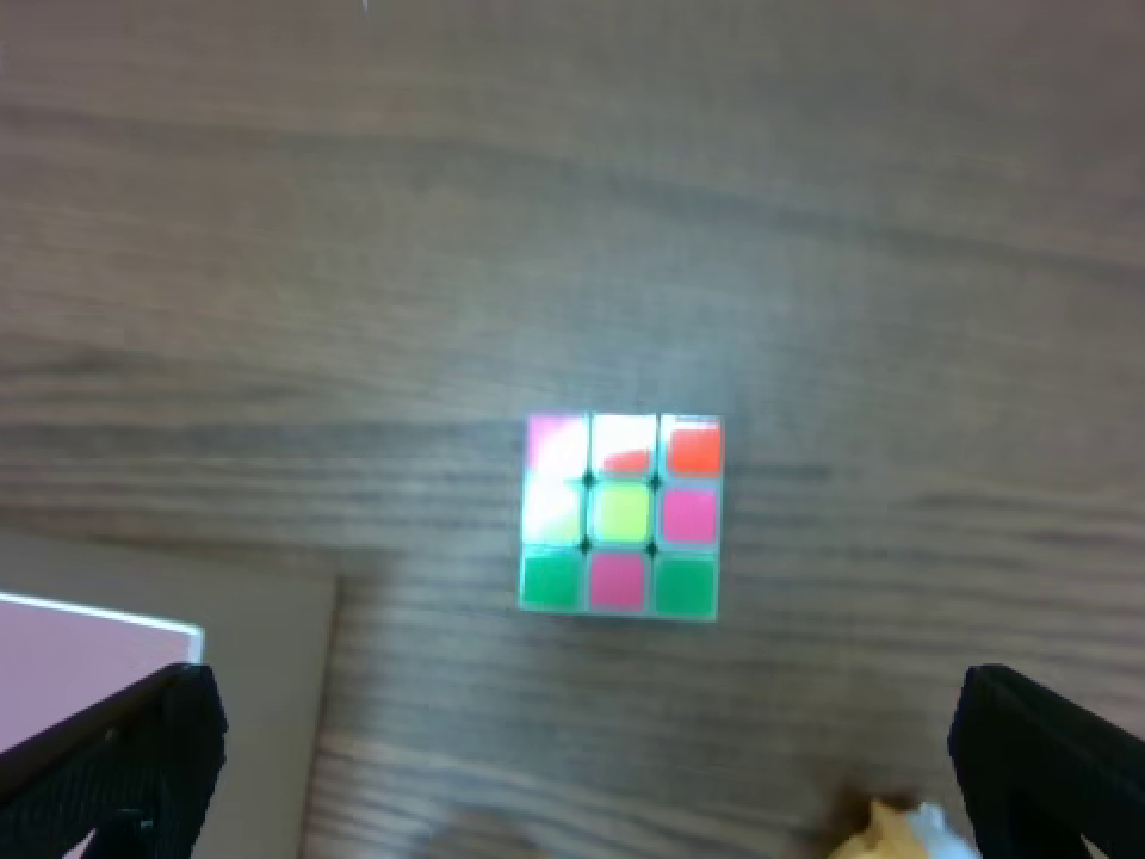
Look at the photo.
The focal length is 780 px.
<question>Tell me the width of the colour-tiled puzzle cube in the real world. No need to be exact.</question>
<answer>2 inches</answer>
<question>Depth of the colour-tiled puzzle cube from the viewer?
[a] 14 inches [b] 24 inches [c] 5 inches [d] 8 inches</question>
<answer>[d] 8 inches</answer>
